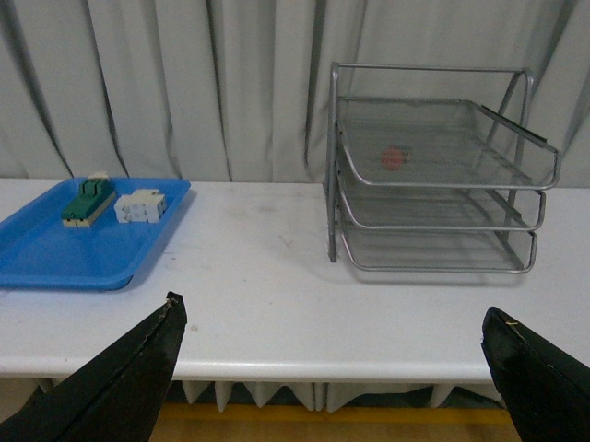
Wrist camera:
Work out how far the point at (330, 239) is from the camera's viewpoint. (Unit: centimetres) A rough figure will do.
The point at (330, 239) sits about 56 centimetres away.
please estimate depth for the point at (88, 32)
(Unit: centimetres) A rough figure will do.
The point at (88, 32) sits about 62 centimetres away.
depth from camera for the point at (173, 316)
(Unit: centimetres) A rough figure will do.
Depth: 9 centimetres.
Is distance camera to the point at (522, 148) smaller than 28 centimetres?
nope
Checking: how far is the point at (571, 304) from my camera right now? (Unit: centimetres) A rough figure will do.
Roughly 48 centimetres from the viewpoint.
